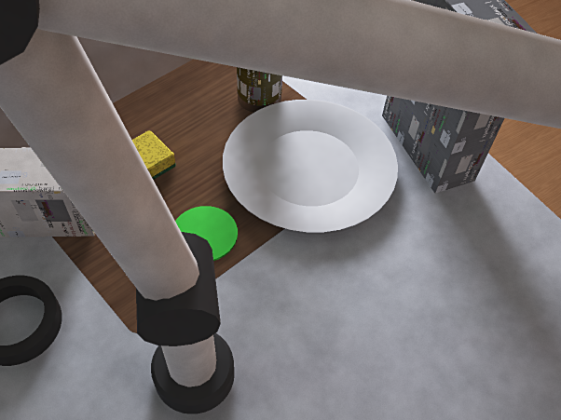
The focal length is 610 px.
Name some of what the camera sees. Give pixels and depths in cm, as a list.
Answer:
- plate [309,166]: 84.4 cm
- coaster [211,228]: 77.5 cm
- box [4,196]: 69.3 cm

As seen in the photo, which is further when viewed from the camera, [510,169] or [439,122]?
[510,169]

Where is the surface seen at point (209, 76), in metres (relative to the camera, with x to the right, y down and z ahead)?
(-0.112, -0.208, 0.952)

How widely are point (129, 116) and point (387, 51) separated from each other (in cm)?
64.8

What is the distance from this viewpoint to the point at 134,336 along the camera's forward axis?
27.03 inches

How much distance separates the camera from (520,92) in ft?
1.16

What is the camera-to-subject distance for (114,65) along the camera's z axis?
1.23m

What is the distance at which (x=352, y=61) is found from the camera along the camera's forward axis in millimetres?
311

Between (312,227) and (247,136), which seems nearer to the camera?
(312,227)

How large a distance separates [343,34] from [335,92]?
0.65 m

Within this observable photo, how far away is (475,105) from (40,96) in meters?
0.24

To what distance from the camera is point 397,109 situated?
863 mm

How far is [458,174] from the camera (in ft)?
2.67

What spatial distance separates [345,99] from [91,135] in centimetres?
65.5

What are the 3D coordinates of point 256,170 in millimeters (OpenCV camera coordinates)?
(-33, -53, 834)

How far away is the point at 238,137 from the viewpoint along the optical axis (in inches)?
33.74

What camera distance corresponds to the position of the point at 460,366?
26.82 inches
